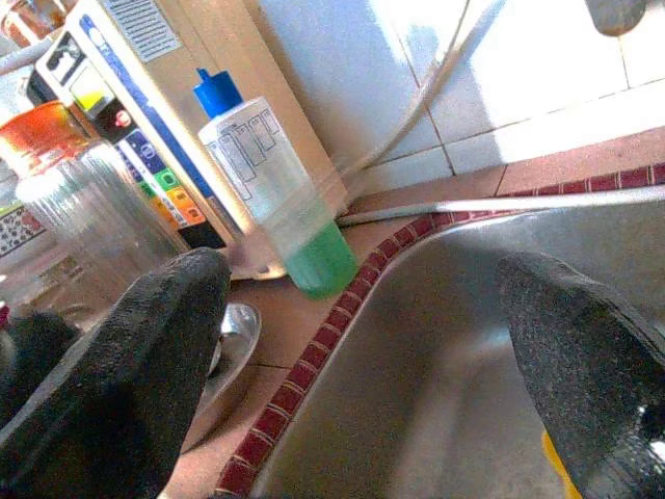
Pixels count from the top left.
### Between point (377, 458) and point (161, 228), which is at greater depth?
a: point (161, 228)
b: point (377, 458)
a: point (161, 228)

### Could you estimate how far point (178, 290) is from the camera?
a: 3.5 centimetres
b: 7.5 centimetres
b: 7.5 centimetres

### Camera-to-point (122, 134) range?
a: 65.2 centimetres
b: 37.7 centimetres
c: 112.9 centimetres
b: 37.7 centimetres

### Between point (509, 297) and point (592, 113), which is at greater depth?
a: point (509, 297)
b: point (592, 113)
b: point (592, 113)

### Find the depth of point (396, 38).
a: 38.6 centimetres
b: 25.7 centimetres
a: 38.6 centimetres

